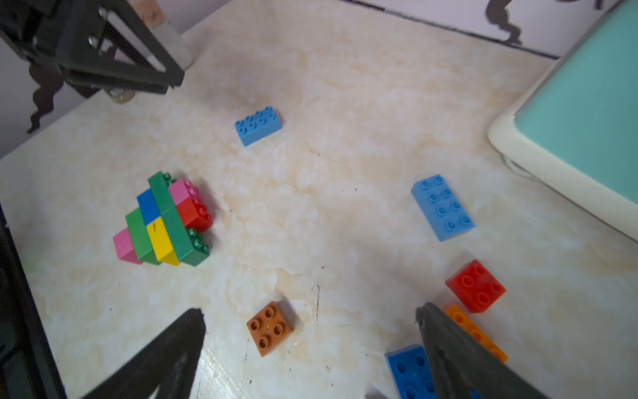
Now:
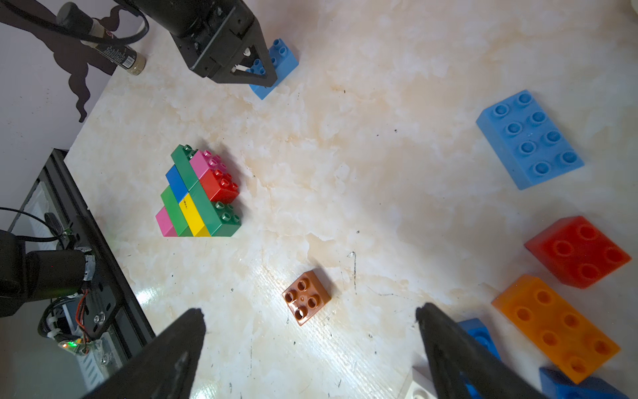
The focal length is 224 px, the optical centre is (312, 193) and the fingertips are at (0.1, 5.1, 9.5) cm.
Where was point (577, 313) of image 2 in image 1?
[479, 330]
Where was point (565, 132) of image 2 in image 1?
[463, 204]
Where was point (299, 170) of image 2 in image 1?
[274, 210]
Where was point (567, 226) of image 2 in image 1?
[469, 266]
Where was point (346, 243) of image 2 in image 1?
[311, 277]
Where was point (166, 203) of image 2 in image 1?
[130, 225]
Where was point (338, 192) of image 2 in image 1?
[307, 231]
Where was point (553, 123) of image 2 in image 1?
[456, 197]
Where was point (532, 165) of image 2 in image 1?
[445, 222]
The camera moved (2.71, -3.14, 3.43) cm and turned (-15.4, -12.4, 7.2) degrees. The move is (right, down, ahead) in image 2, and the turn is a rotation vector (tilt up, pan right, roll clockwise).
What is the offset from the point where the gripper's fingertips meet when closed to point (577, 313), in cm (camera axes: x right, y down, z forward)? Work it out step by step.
In image 1: (479, 330)
Lens distortion: small
Corrected for the turn = (479, 330) rotated by (15.4, 12.4, -7.2) degrees = (557, 251)
Parallax in y = 251 − 313 = -62 px
Pixels from centre = 251 − 193 = 58 px
Depth = (focal length × move down − pixels from centre × move ahead) ÷ parallax = (224 × (-3.14) − 58 × 3.43) ÷ (-62) = (-703.36 − 198.94) ÷ (-62) = -902.3 ÷ (-62) = 14.6 cm
Right of the camera ≈ 17.3 cm
Down from the camera ≈ 7.2 cm
Offset = (right, down, depth) − fingertips = (17.3, 7.2, 14.6) − (0.1, 5.1, 9.5) = (17.2, 2.1, 5.1) cm
Between the fingers? no
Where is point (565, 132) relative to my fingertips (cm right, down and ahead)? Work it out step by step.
In image 1: (463, 204)
Lens distortion: small, but non-square pixels can throw off triangulation
Depth ≈ 17.5 cm
Right of the camera ≈ 19.9 cm
Down from the camera ≈ -4.5 cm
Offset = (right, down, depth) − fingertips = (19.9, -4.5, 17.5) − (0.1, 5.1, 9.5) = (19.8, -9.6, 8.0) cm
Between the fingers? no
